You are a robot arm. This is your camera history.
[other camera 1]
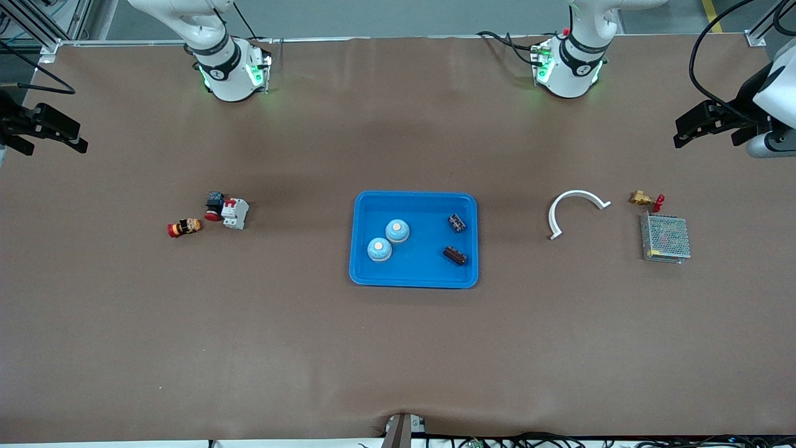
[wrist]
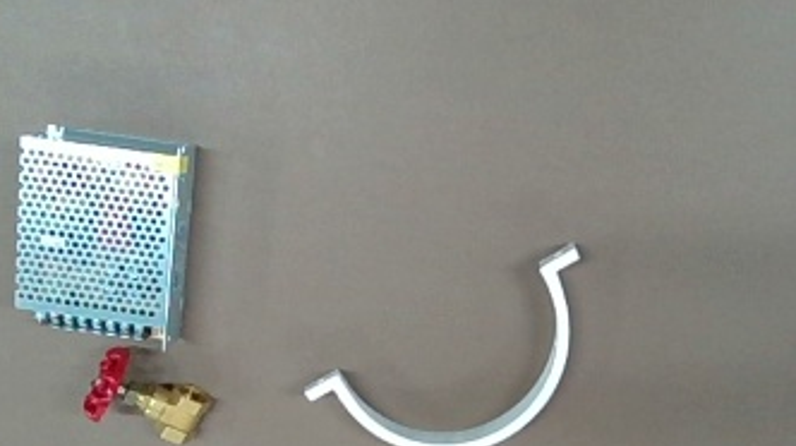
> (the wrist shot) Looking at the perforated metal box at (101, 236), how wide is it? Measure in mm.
105 mm, roughly.
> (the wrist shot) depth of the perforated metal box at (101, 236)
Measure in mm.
Estimated at 577 mm.
